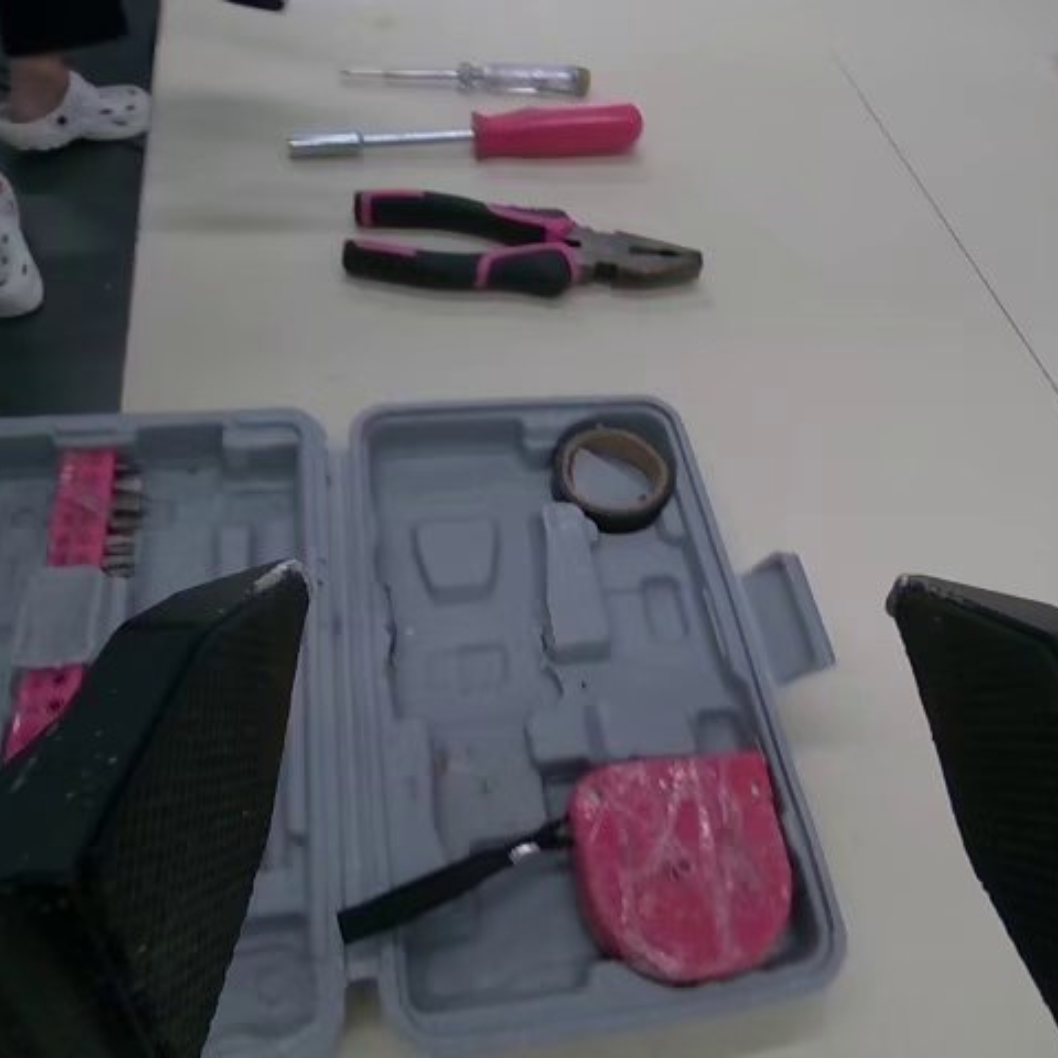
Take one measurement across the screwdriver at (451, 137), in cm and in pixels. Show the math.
Actual size ~ 17.0 cm
Opposite edges: (289, 145), (639, 128)
Size in the image = sqrt((639 - 289)**2 + (145 - 128)**2) = 350 px
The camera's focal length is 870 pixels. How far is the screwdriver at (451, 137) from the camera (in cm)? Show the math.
Depth = focal length * actual size / size in the image = 870 * 17.0 / 350 = 42.3 cm
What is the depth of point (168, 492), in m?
0.287
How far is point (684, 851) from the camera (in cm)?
22.8
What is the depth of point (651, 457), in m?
0.310
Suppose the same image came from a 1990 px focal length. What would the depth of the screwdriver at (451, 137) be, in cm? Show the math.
Depth = focal length * actual size / size in the image = 1990 * 17.0 / 350 = 96.7 cm
